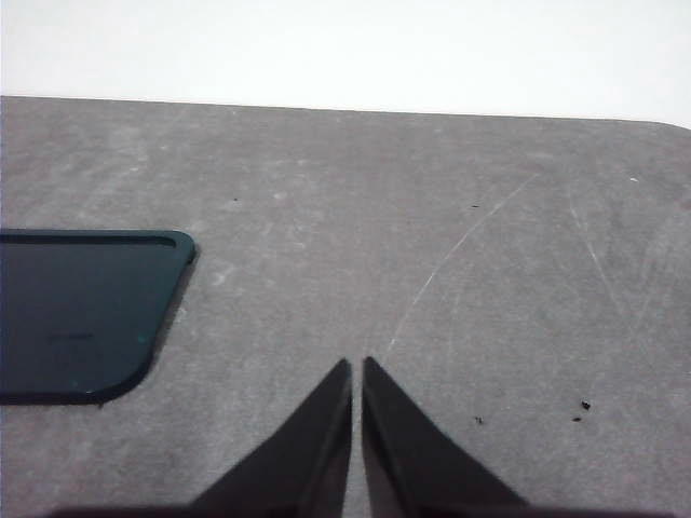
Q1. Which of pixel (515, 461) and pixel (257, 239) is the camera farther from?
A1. pixel (257, 239)

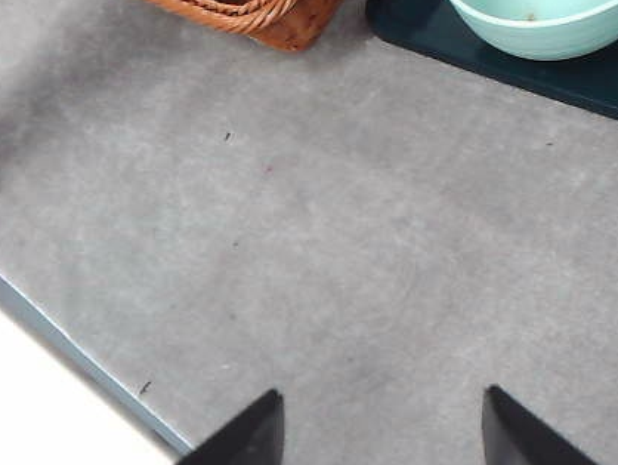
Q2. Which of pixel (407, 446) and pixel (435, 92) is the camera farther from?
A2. pixel (435, 92)

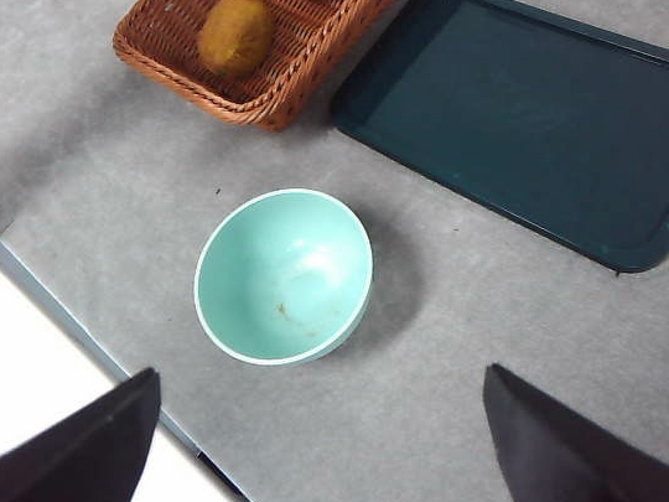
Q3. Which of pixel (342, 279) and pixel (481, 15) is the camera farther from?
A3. pixel (481, 15)

